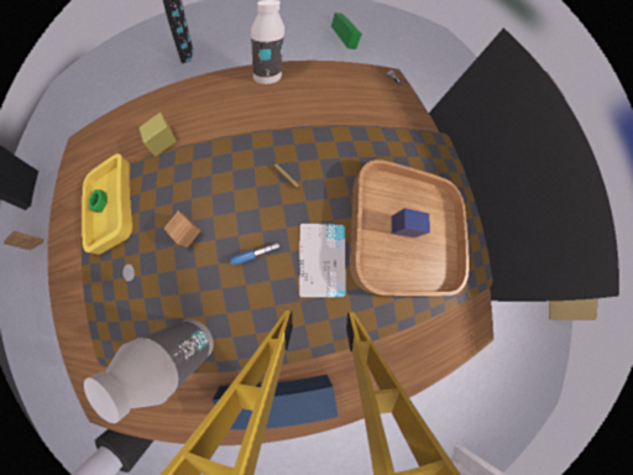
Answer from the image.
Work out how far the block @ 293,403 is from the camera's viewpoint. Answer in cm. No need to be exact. around 18 cm
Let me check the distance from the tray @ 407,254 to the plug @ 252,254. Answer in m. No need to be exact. around 0.19 m
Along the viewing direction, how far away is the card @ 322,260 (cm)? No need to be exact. around 25 cm
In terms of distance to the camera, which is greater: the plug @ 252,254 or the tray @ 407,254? the tray
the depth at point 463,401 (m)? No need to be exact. around 1.00 m
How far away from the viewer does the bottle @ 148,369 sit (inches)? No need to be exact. around 4 in
